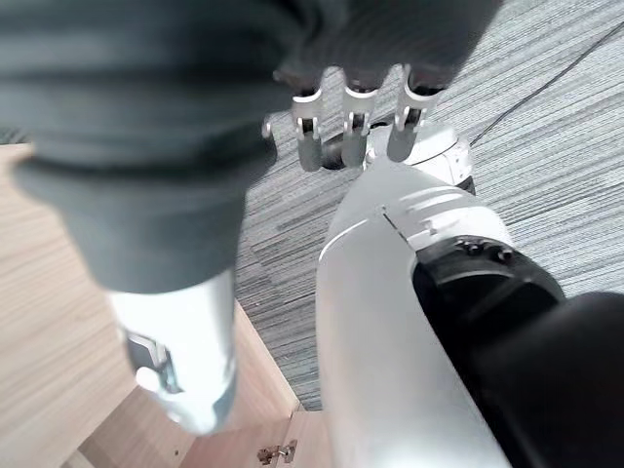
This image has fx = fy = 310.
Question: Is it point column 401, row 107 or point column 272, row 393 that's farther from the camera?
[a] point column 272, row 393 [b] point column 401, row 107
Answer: a

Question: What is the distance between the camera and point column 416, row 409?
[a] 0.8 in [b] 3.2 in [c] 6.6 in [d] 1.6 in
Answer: b

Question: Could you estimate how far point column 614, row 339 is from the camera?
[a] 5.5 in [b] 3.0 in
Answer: b

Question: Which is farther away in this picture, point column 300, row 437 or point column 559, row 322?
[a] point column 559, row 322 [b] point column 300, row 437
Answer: b

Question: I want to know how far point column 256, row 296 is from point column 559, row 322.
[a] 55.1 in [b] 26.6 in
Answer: b

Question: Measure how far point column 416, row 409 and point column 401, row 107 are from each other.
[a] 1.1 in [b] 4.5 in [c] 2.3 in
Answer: b

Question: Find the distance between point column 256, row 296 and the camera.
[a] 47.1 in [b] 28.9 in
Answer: b

